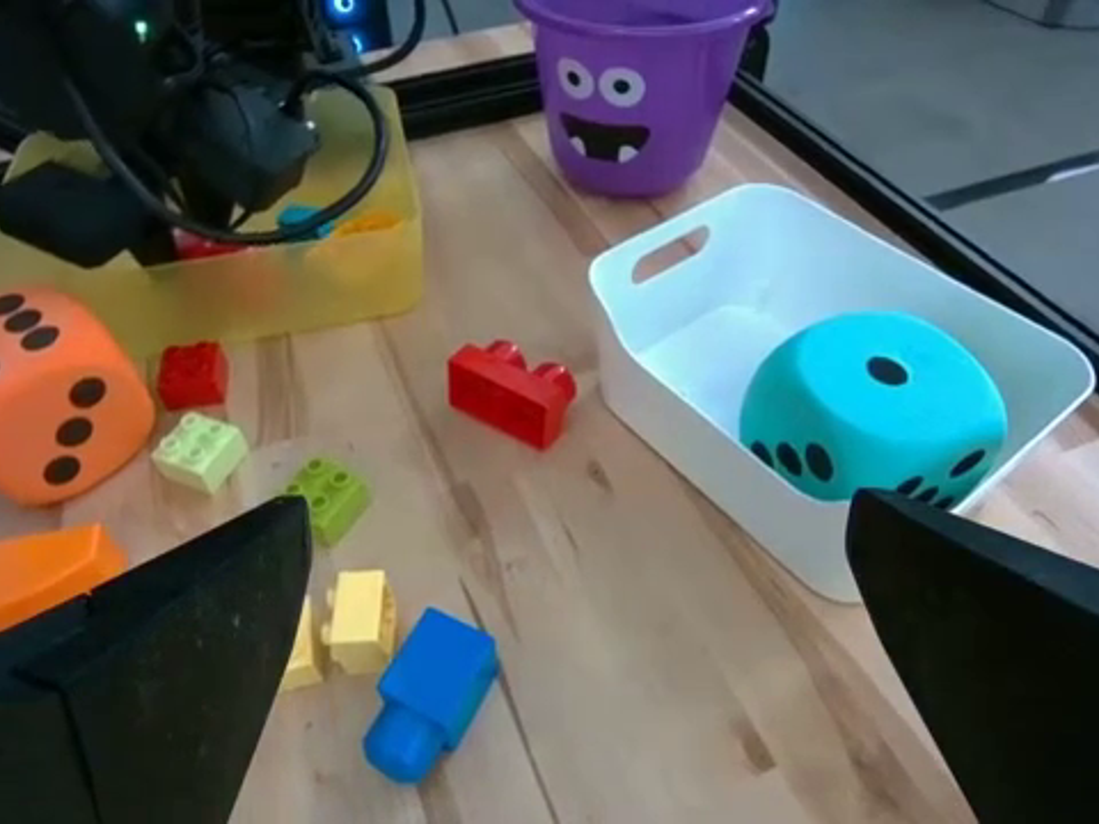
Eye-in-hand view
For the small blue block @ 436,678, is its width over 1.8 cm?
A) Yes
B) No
A)

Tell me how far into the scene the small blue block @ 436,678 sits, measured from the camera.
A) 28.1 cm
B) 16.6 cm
A)

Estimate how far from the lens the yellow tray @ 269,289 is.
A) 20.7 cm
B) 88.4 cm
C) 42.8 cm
C)

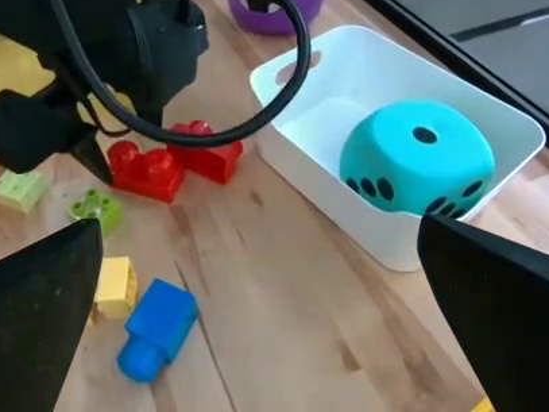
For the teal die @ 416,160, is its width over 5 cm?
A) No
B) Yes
B)

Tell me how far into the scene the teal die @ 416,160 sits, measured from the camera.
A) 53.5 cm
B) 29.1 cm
B)

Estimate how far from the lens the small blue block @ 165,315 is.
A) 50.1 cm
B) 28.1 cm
B)

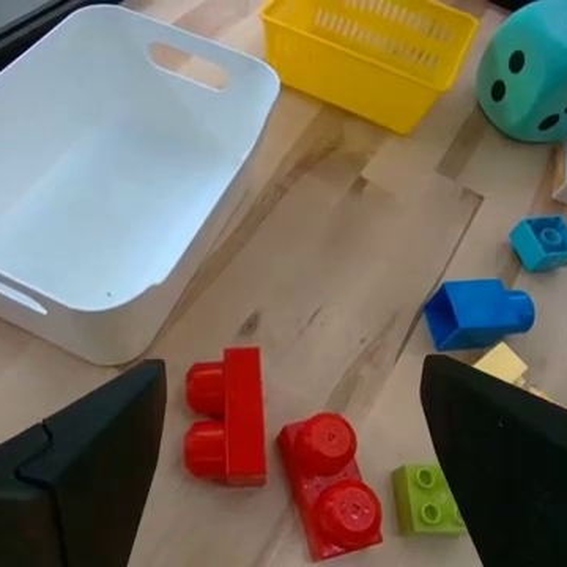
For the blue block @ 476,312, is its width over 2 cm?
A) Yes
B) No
A)

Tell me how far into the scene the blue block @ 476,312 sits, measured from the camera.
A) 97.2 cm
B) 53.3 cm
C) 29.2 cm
C)

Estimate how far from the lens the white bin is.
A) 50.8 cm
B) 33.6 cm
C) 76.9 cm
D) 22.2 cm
B)

